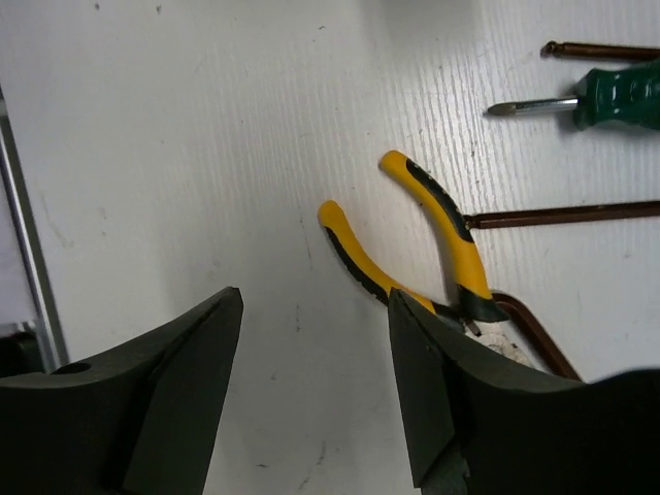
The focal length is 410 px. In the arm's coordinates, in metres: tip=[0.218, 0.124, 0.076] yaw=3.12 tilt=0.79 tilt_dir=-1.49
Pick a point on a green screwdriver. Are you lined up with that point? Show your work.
Green screwdriver: at (624, 95)
Going straight down, the gripper lands at: (331, 272)
Gap right in the picture: about 0.126 m
Gap up in the picture: about 0.083 m
Picture right, in the arm's axes = (cos(yaw), sin(yaw)) = (cos(3.12), sin(3.12)) = (-1.000, 0.022)
Picture up, in the arm's axes = (-sin(yaw), cos(yaw)) = (-0.022, -1.000)
Move = gap right * picture right + gap up * picture up = 0.126 * (-1.000, 0.022) + 0.083 * (-0.022, -1.000) = (-0.128, -0.080) m
New position = tip + move = (0.218, 0.124) + (-0.128, -0.080) = (0.090, 0.044) m
Length of the move = sqrt((-0.128)^2 + (-0.080)^2) = 0.151 m
Lined up (within 0.02 m)? 0.151 >= 0.02, so no
